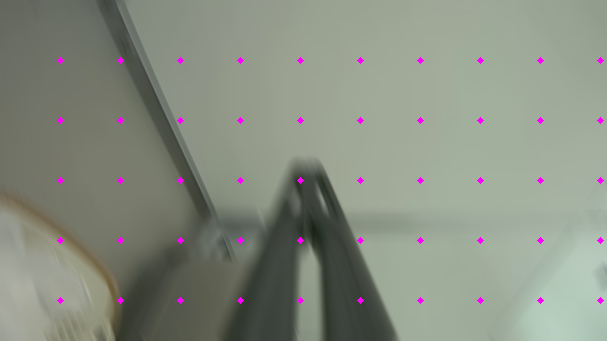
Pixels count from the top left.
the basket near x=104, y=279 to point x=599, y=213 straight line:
110 cm.
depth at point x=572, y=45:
45 cm.
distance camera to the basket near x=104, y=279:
40 cm.
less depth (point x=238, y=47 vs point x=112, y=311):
Point x=112, y=311.
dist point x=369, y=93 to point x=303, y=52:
16 cm.
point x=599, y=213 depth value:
68 cm.
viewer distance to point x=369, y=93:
58 cm.
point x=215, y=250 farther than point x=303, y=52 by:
36 cm.
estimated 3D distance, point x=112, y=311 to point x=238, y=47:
52 cm.
